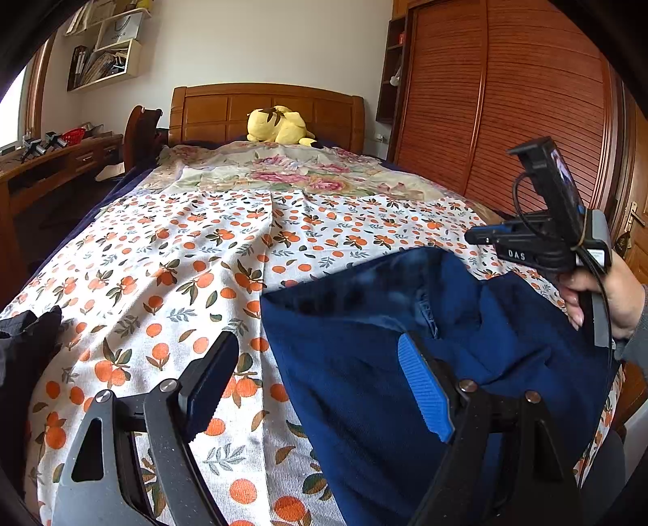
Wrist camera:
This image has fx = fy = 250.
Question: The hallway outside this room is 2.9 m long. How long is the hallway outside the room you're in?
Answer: 2.9 m long

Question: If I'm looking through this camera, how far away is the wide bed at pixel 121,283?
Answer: Roughly 281 mm.

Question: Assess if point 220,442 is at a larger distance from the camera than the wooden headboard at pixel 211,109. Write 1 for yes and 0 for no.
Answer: 0

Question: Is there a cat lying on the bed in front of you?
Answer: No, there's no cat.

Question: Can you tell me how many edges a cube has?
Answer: A cube has 12 edges.

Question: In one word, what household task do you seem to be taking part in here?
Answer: Folding

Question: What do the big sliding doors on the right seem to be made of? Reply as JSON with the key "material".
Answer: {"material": "wood"}

